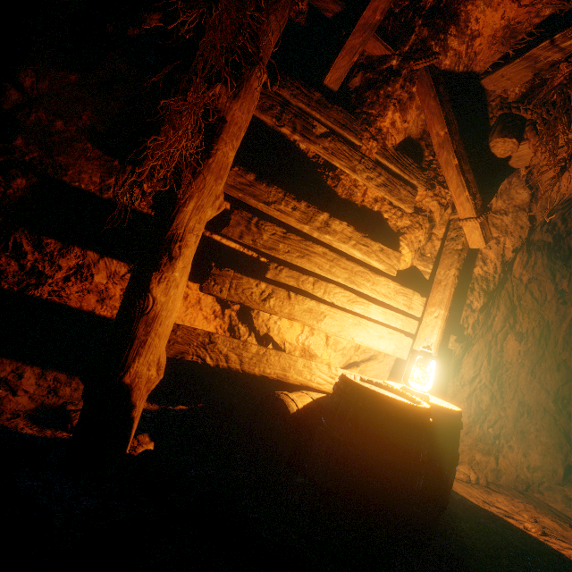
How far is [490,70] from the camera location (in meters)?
2.75

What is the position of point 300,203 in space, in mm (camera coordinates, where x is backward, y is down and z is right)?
(-2518, -728, 130)

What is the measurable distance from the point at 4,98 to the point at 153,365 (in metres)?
2.11

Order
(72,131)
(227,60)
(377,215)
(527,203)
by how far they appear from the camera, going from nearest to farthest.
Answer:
(227,60), (72,131), (377,215), (527,203)

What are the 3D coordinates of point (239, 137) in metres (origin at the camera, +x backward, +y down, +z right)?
(-2.04, -1.06, -0.33)

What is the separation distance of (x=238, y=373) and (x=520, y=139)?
364cm

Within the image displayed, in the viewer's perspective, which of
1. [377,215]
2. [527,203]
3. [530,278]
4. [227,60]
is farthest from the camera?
[530,278]

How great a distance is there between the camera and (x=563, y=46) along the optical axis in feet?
7.72

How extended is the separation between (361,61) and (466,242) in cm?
207

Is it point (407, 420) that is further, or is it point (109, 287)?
point (109, 287)

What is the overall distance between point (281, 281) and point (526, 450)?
16.4 ft

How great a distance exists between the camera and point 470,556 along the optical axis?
2.28 m

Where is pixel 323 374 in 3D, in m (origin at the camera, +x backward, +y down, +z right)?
(-2.68, 0.82, 0.35)

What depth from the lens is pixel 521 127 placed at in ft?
9.16

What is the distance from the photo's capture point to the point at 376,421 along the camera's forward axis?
1.68 meters

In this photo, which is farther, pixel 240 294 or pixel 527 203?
pixel 527 203

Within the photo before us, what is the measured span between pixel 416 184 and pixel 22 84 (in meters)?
3.44

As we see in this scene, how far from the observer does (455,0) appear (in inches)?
88.9

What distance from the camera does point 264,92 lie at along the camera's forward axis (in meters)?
2.35

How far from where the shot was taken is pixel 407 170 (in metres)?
3.01

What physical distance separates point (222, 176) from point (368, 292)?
1771 millimetres

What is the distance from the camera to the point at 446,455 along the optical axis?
2.03 meters
